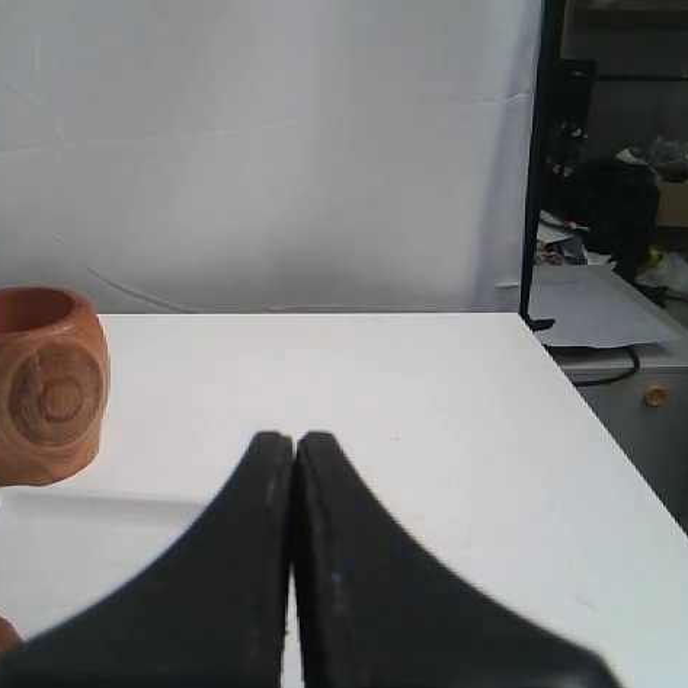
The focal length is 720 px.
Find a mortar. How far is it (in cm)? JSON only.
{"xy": [25, 381], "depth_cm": 43.0}
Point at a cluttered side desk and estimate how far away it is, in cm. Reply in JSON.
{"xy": [634, 312], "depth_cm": 113.7}
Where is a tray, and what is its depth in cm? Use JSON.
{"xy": [98, 546], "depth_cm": 41.7}
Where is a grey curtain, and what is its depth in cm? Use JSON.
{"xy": [229, 146], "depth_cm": 75.5}
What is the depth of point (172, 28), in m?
0.71
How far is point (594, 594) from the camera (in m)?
0.39
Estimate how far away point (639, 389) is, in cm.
98.9
